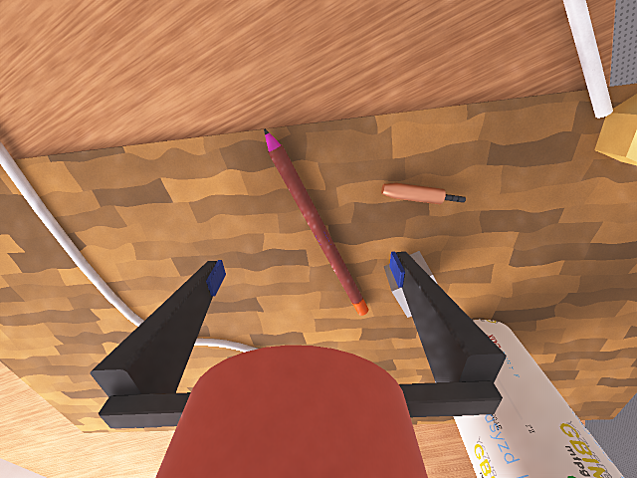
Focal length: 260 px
Are the gripper and the pen aligned to within 4 centimetres? Yes or no? Yes.
how much further forward from the fingertips to the point at (395, 160) To be level with the point at (395, 160), the gripper must still advance 2.4 centimetres.
How much space is there between your fingertips and the can? From the end effector fingertips to the can it is 14.7 centimetres.
Please report the left/right offset of the plug from the gripper. Compared with the fingertips, the plug sits off to the side by 6.3 centimetres right.
My camera shows the plug; should I move up or down in this frame to point straight at it? Judging by the wrist camera, the tool tip reaches alignment with the plug by moving up.
Quick one: is the point at (49, 163) leftward of the tool tip? Yes or no? Yes.
